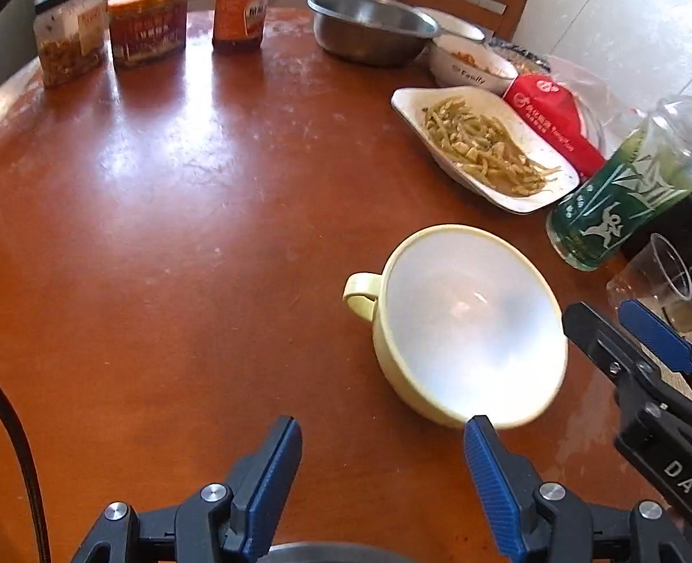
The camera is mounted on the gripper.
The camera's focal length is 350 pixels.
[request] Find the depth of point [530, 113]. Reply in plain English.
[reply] It's roughly 31.4 cm from the lens.
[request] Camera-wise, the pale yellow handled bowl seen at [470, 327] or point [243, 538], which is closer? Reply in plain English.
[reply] Point [243, 538], by the look of it.
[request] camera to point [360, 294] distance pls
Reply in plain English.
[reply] It's roughly 16.9 cm from the lens.
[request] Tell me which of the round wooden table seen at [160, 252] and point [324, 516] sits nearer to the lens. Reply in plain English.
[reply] Point [324, 516] is closer to the camera.
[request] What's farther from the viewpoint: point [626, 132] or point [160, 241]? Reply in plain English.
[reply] Point [626, 132] sits farther back.
